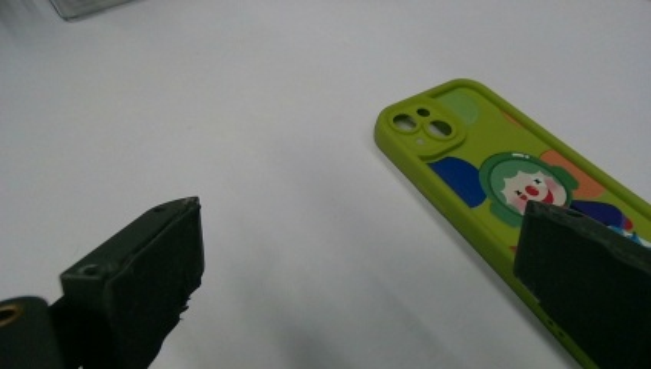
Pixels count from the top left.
In terms of depth, which comes first from the camera: the surface at (607,340) or the surface at (161,189)?

The surface at (607,340) is closest.

Between the cartoon clown at (522,177) and the surface at (295,31), which is nearer the lens?

That would be the cartoon clown at (522,177).

is the surface at (631,26) closer than 20 inches to the camera

yep

Is the camera more than 17 inches away from the surface at (289,19)?

nope

From the camera, how far is the surface at (479,199)? A rough figure will do.

I'd say 6 inches.

